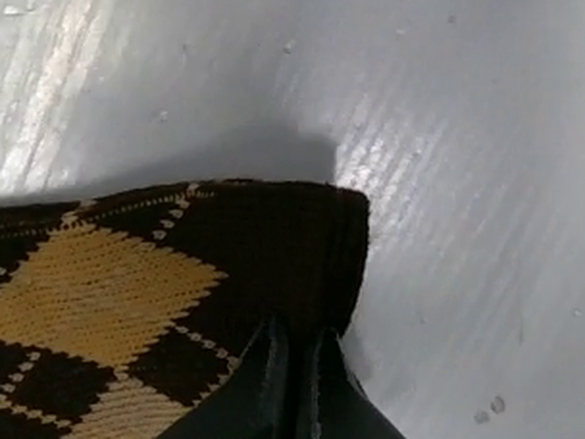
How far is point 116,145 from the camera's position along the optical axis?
15.8 centimetres

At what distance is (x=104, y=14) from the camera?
15.1 cm

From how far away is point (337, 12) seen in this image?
0.505ft

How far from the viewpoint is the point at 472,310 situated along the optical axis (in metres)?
0.177

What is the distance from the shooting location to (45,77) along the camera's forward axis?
6.03 inches

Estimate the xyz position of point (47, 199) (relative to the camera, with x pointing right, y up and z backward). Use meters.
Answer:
(-0.051, 0.004, -0.161)

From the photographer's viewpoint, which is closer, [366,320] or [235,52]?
[235,52]

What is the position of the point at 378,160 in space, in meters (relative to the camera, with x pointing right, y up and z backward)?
(0.019, 0.013, -0.164)

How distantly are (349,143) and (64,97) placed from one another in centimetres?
5.9

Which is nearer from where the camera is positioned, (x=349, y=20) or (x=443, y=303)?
(x=349, y=20)

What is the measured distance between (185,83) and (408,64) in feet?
0.152

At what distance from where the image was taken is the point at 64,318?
0.162 meters

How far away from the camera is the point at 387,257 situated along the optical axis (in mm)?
171

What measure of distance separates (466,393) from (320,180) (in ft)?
0.219

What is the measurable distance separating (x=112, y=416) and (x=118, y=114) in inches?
2.57

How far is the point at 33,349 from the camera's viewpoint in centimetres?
16.3

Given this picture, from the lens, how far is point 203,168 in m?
0.161

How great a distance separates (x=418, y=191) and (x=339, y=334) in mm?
36

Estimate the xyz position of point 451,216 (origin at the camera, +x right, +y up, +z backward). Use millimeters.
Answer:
(36, 1, -169)

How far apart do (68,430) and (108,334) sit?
24mm
